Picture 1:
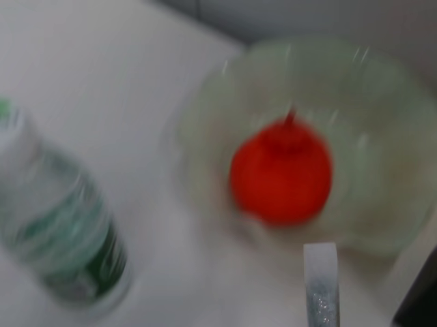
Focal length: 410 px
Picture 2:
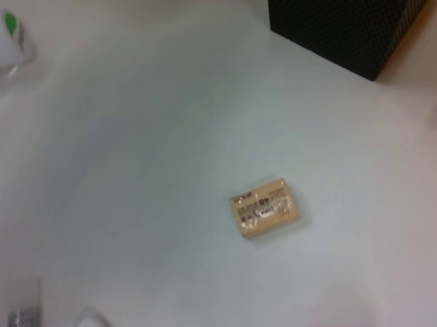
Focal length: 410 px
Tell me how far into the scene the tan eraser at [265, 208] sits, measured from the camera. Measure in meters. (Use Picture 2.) 0.216 meters
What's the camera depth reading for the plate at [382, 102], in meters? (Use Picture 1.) 0.374 meters
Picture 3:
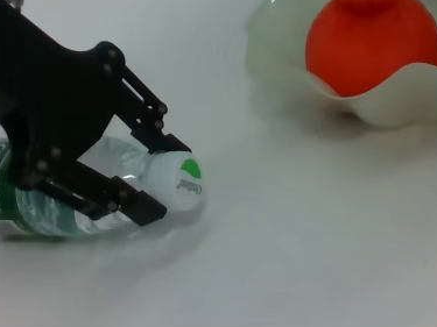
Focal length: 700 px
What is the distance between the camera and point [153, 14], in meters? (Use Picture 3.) 0.688 meters
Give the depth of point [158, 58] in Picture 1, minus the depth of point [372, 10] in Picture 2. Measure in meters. 0.282 meters
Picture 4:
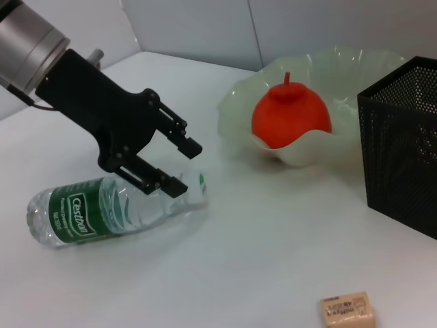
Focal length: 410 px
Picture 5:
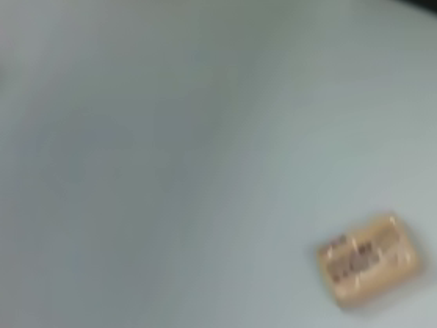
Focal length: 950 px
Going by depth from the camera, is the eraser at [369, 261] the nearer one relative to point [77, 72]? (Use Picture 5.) yep
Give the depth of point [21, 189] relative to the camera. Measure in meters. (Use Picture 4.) 0.574 meters
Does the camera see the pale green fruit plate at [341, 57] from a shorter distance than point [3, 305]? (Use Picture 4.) nope
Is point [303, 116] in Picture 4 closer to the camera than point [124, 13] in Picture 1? yep
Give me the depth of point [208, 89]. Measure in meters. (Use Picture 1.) 0.365 meters
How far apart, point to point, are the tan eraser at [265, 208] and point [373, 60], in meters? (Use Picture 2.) 0.097 meters
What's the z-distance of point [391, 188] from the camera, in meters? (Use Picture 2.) 0.220 meters
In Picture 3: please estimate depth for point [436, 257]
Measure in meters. 0.335 meters
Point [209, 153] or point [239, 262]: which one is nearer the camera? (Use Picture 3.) point [239, 262]
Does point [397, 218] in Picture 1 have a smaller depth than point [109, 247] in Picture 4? yep
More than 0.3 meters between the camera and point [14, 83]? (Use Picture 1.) yep
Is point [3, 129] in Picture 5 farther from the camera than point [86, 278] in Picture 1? yep
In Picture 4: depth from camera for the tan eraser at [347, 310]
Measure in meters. 0.277 meters
